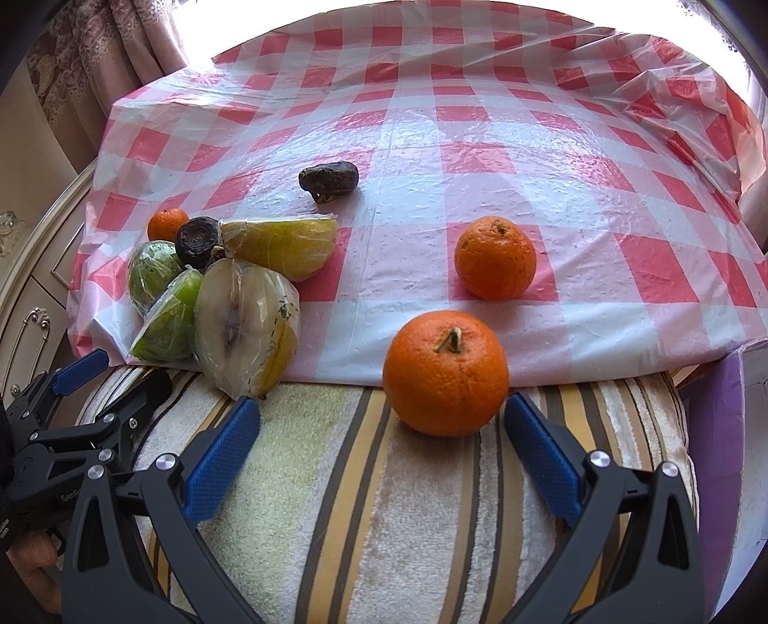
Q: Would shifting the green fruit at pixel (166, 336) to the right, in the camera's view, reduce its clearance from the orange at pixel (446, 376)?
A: yes
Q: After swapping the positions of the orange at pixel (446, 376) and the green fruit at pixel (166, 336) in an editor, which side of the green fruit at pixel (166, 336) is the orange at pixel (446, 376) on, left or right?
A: left
